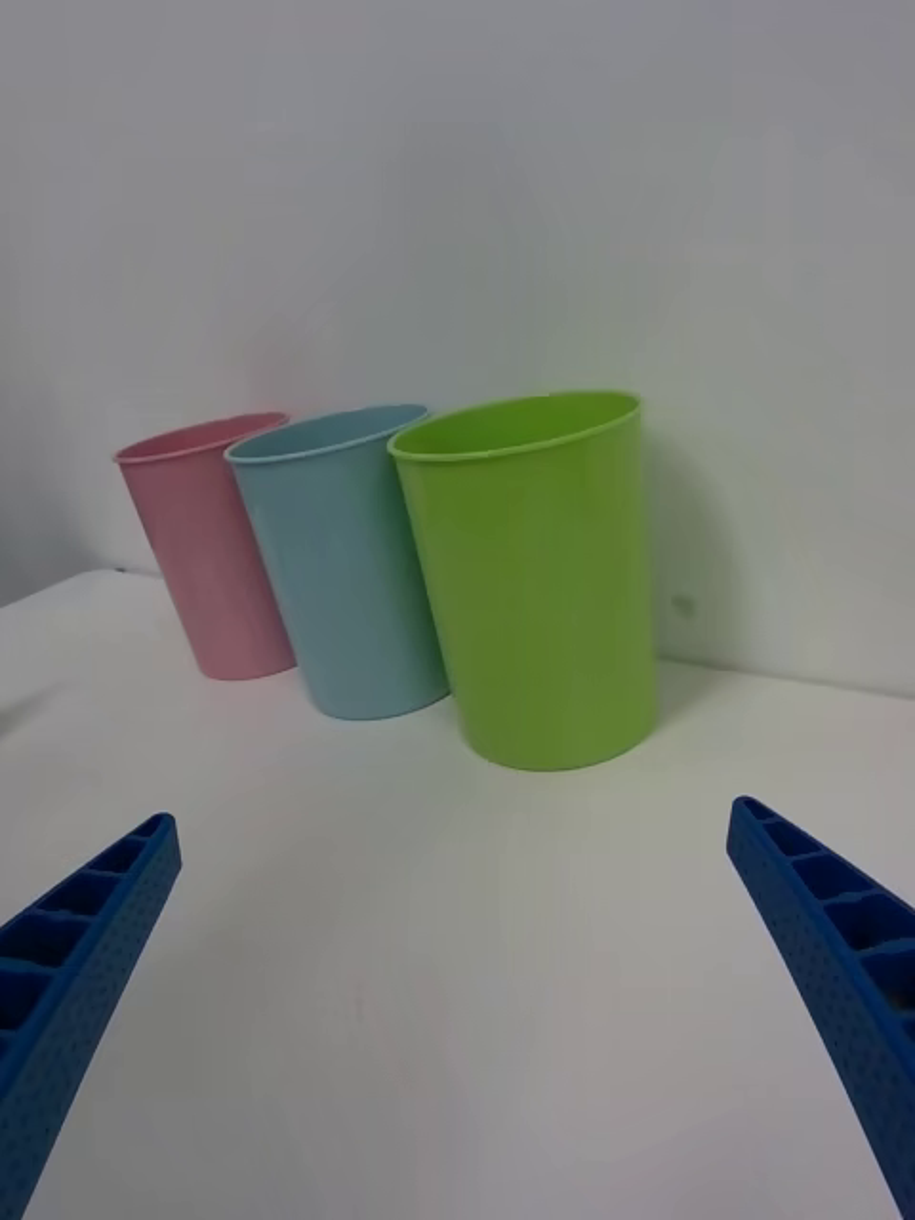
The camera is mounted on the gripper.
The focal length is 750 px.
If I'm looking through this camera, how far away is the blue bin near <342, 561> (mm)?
547 millimeters
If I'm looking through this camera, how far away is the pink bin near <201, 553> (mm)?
660 millimeters
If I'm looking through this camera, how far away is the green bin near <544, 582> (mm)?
447 millimeters
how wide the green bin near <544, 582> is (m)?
0.143 meters
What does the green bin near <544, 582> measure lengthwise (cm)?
27.0 centimeters
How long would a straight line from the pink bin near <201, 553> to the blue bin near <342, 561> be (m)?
0.180 meters
